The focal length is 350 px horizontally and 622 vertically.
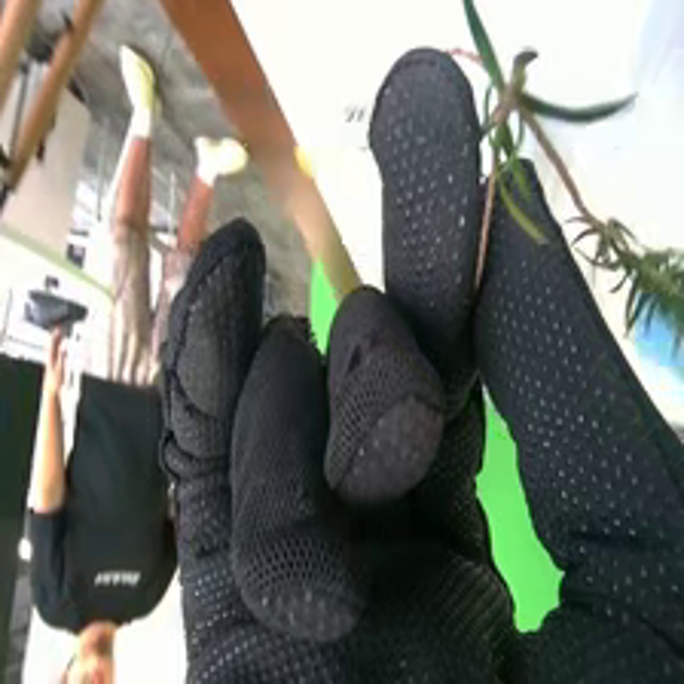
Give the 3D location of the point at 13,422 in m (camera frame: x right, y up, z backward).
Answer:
(-0.520, -0.073, -0.537)

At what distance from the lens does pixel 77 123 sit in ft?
5.644

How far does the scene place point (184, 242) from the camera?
1526mm

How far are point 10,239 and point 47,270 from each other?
6.3 cm

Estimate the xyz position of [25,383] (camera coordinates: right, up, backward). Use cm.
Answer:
(-51.9, -4.0, -55.6)

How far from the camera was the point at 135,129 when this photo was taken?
1450 millimetres

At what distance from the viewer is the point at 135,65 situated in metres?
1.433

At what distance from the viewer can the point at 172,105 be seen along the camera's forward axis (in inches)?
63.19

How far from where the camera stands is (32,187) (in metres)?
1.529

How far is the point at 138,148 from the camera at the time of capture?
56.22 inches

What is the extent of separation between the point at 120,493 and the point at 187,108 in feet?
3.269

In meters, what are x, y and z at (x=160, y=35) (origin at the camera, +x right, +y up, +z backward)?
(-0.725, 0.672, -1.340)

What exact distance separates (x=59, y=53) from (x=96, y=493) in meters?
0.752

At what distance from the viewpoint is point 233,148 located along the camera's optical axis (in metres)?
1.548

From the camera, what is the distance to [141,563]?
1.192 metres

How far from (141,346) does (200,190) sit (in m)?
0.484
